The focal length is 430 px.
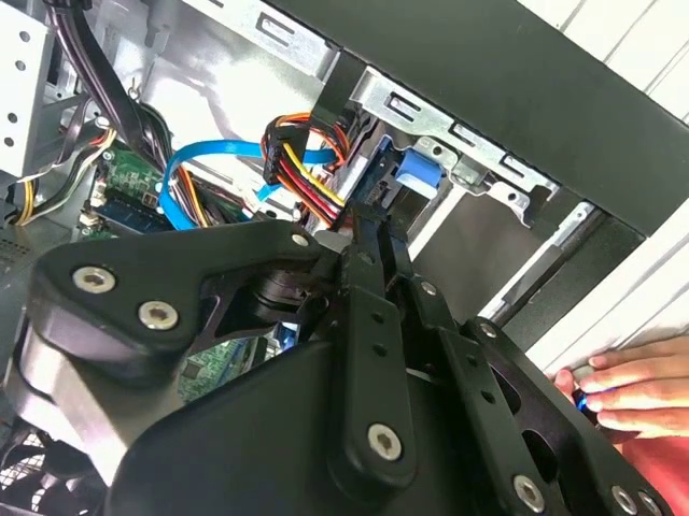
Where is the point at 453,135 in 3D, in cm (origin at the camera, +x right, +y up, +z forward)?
(3.8, 4.1, 14.7)

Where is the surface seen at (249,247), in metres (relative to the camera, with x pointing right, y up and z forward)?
(-0.022, 0.002, 0.101)

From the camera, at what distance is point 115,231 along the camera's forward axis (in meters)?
0.341

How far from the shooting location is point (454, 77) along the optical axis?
0.134 meters

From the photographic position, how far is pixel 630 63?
0.288 m

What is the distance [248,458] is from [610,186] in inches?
5.87

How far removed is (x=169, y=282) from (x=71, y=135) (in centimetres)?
21.5

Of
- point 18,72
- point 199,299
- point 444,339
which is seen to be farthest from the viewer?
point 18,72

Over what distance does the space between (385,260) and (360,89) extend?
0.189ft

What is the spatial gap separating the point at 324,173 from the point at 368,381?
18.7cm

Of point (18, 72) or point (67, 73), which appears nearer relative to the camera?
point (18, 72)

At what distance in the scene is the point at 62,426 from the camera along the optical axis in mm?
77

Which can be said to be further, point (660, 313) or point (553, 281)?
point (660, 313)

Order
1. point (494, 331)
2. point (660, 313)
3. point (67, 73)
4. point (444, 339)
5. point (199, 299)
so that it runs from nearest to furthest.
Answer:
point (199, 299) < point (444, 339) < point (494, 331) < point (67, 73) < point (660, 313)

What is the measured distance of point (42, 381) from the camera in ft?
0.243

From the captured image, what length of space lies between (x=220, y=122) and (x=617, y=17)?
0.279m

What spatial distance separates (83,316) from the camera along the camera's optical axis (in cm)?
6.6

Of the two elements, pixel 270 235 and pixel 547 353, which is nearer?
pixel 270 235

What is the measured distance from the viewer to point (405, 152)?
0.546ft

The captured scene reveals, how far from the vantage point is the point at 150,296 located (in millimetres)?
75

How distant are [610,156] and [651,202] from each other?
0.084 ft

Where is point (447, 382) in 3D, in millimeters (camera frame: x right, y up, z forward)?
(23, -28, 93)

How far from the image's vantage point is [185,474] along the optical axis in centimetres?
5.7
